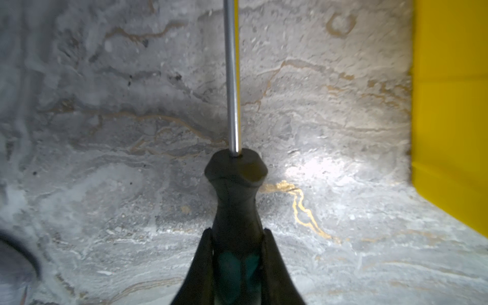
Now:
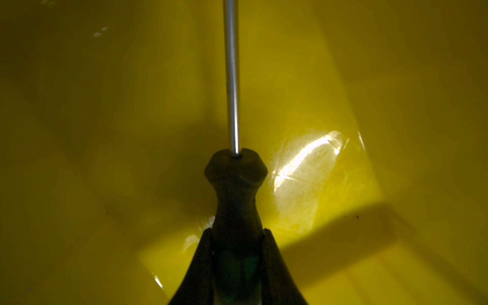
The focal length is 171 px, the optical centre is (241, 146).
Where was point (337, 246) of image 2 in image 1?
out of view
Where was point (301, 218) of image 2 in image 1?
out of view
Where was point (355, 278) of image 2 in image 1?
out of view
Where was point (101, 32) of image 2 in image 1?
out of view
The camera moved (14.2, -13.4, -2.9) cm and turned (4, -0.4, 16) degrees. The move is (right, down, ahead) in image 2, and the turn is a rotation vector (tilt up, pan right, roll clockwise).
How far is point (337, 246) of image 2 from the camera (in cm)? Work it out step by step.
Match in image 1: out of view, so can't triangulate
Estimated depth ~ 11.7 cm
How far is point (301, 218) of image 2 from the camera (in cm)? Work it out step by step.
Match in image 1: out of view, so can't triangulate
Estimated depth ~ 11.3 cm
